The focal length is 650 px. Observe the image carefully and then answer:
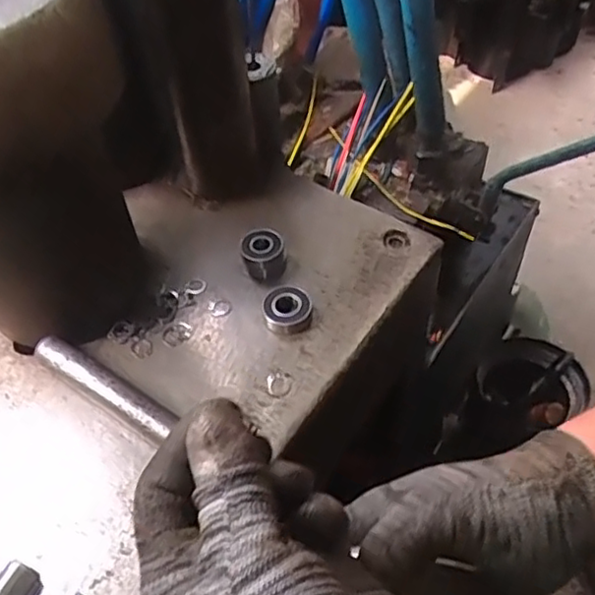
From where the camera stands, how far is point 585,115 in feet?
4.249

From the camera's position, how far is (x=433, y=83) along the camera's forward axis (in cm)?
58.8

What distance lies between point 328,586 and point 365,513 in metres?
0.120

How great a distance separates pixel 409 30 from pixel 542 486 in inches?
15.60

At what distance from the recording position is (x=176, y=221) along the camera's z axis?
508 millimetres

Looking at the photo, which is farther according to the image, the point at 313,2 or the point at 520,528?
the point at 313,2

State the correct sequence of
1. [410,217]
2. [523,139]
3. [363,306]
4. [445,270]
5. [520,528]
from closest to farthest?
[520,528]
[363,306]
[410,217]
[445,270]
[523,139]

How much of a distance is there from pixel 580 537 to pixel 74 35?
1.081 ft

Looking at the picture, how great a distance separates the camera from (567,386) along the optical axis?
2.432 ft

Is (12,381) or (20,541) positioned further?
(12,381)

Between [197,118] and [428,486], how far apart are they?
1.028 feet

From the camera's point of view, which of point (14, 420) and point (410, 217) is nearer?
point (14, 420)

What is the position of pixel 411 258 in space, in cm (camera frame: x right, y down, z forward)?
(8.2, -2.8, 47.1)

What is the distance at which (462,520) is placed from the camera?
0.281 meters

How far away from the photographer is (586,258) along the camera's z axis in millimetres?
1040

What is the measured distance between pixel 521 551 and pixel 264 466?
135 millimetres

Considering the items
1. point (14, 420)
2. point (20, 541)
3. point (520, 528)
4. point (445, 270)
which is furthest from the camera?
point (445, 270)

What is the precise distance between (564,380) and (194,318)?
47.9cm

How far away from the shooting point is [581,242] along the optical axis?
1.070 meters

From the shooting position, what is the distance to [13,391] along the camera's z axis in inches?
16.41

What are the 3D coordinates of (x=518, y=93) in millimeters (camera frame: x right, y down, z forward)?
(440, -404, 1314)

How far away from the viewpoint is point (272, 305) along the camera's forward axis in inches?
17.11

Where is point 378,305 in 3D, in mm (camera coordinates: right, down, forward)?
(55, 5, 446)
